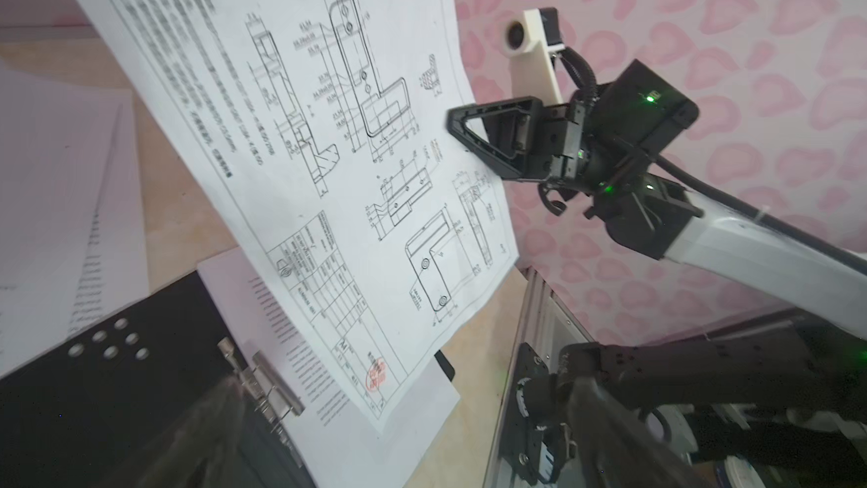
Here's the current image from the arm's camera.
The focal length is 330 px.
(1) If something struck the metal spine clip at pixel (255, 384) on its right as seen in the photo, would the metal spine clip move toward the middle or the edge of the frame?
Solution: The edge
(2) If the gripper visits the metal spine clip and then comes home, is the outward part of the trip rightward as seen from the wrist camera?
Solution: No
